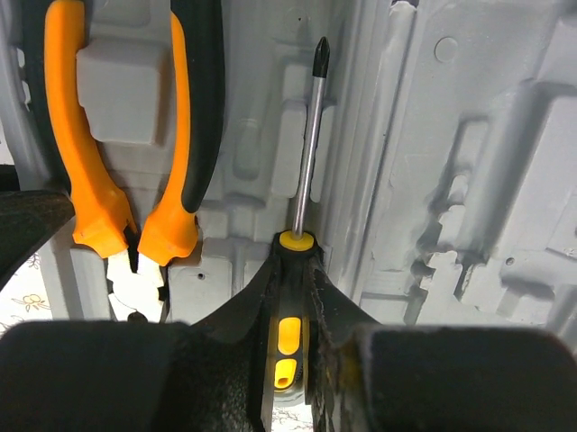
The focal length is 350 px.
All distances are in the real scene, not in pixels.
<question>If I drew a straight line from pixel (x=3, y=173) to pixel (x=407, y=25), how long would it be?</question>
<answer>5.5 in</answer>
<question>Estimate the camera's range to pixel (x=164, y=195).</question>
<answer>4.7 in</answer>
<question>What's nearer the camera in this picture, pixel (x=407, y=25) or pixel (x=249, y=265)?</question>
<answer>pixel (x=407, y=25)</answer>
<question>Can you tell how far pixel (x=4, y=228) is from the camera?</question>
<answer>4.2 in</answer>
